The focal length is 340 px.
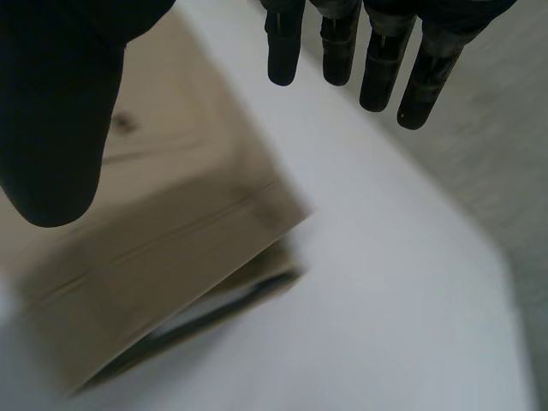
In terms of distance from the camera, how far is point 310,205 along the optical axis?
41.9 centimetres

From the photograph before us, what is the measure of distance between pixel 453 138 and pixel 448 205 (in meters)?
0.12

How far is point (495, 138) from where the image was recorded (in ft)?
1.90

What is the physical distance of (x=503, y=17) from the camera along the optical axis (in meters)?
0.51

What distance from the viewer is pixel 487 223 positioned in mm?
640

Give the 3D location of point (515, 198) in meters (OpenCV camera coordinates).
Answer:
(0.439, -0.008, 0.601)

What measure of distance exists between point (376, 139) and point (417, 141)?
3.49 inches

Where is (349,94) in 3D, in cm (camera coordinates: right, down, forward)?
(15.6, -21.4, 66.7)

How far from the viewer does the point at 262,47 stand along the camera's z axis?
598 mm

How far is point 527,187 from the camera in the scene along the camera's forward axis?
0.58 meters

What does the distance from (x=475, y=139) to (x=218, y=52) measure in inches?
18.39

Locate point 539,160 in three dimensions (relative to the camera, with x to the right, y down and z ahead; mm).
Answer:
(452, -71, 562)

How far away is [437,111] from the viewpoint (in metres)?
0.61

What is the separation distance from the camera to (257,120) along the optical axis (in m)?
0.47

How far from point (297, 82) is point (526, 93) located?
368mm

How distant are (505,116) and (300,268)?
469 mm

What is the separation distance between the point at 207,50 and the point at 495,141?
1.665ft

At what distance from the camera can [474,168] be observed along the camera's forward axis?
0.61 metres
